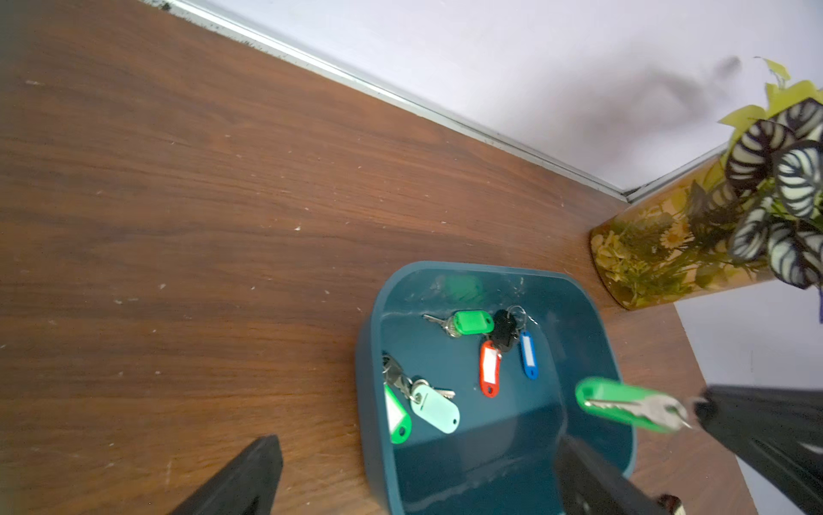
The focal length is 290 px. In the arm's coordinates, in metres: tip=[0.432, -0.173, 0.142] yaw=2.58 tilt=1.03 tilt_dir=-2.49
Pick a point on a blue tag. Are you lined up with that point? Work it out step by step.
Blue tag: pixel (527, 346)
Where the gripper would land if lowered straight down: (318, 438)
Gap right in the image ≈ 0.203 m
Gap up in the image ≈ 0.078 m
Image right, in the arm's axes = (cos(yaw), sin(yaw)) = (cos(2.58), sin(2.58)) = (-0.846, 0.533)
Image up, in the arm's axes = (-sin(yaw), cos(yaw)) = (-0.533, -0.846)
Move = gap right × image right + gap up × image up = 0.203 × (-0.846, 0.533) + 0.078 × (-0.533, -0.846) = (-0.213, 0.042) m
Goal = tip + move = (0.432, -0.173) + (-0.213, 0.042) = (0.219, -0.131) m
Distance to move = √((-0.213)² + 0.042²) = 0.217 m
Lined up (within 0.02 m)? 0.217 ≥ 0.02, so no
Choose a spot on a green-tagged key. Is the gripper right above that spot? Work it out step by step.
Green-tagged key: pixel (398, 415)
Where the gripper would land if lowered straight down: (318, 438)
Gap right in the image ≈ 0.055 m
Gap up in the image ≈ 0.014 m
Image right, in the arm's axes = (cos(yaw), sin(yaw)) = (cos(2.58), sin(2.58)) = (-0.846, 0.533)
Image up, in the arm's axes = (-sin(yaw), cos(yaw)) = (-0.533, -0.846)
Move = gap right × image right + gap up × image up = 0.055 × (-0.846, 0.533) + 0.014 × (-0.533, -0.846) = (-0.054, 0.017) m
Goal = tip + move = (0.432, -0.173) + (-0.054, 0.017) = (0.378, -0.156) m
Distance to move = √((-0.054)² + 0.017²) = 0.057 m
Lined up (within 0.02 m)? 0.057 ≥ 0.02, so no
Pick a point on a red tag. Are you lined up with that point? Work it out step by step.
Red tag: pixel (490, 355)
Where the gripper would land if lowered straight down: (318, 438)
Gap right in the image ≈ 0.150 m
Gap up in the image ≈ 0.064 m
Image right, in the arm's axes = (cos(yaw), sin(yaw)) = (cos(2.58), sin(2.58)) = (-0.846, 0.533)
Image up, in the arm's axes = (-sin(yaw), cos(yaw)) = (-0.533, -0.846)
Move = gap right × image right + gap up × image up = 0.150 × (-0.846, 0.533) + 0.064 × (-0.533, -0.846) = (-0.161, 0.026) m
Goal = tip + move = (0.432, -0.173) + (-0.161, 0.026) = (0.271, -0.147) m
Distance to move = √((-0.161)² + 0.026²) = 0.163 m
Lined up (within 0.02 m)? 0.163 ≥ 0.02, so no
